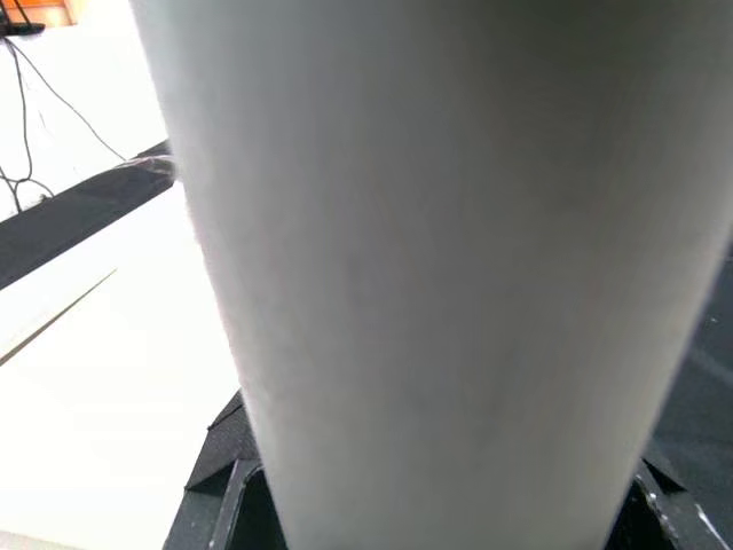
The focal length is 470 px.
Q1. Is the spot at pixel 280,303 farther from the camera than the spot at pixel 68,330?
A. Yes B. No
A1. B.

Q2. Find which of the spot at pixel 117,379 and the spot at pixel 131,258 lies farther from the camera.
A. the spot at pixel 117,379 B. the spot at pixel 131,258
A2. B.

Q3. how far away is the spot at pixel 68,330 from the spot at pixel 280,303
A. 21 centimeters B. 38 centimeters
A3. B.

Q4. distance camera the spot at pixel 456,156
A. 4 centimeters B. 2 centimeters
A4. A.

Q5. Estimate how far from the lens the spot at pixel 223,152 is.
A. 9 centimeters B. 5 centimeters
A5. B.

